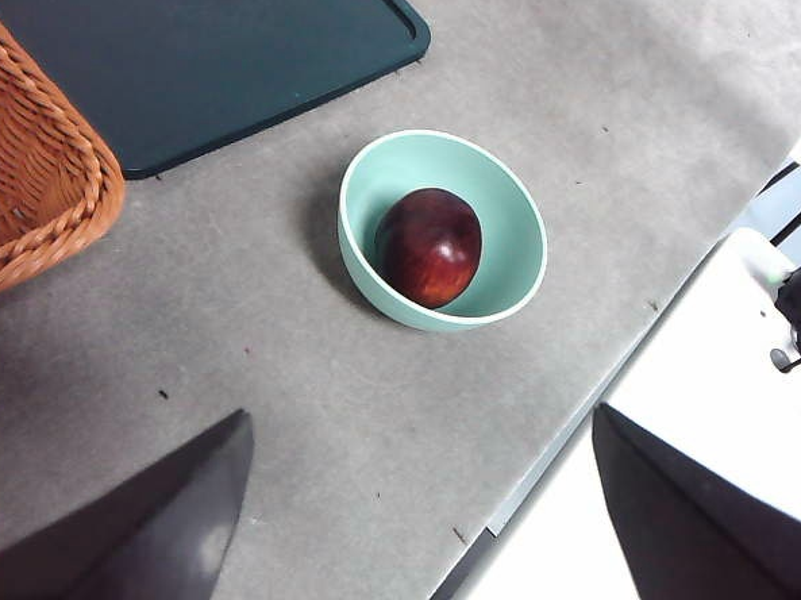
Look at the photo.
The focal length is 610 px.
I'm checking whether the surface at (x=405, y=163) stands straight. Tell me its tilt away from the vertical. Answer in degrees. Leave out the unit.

20

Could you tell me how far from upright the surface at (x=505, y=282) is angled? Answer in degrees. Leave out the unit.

26

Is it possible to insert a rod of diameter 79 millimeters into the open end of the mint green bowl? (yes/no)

Yes

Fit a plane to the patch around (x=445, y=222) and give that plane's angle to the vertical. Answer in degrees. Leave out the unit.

87

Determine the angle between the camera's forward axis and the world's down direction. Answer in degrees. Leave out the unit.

33

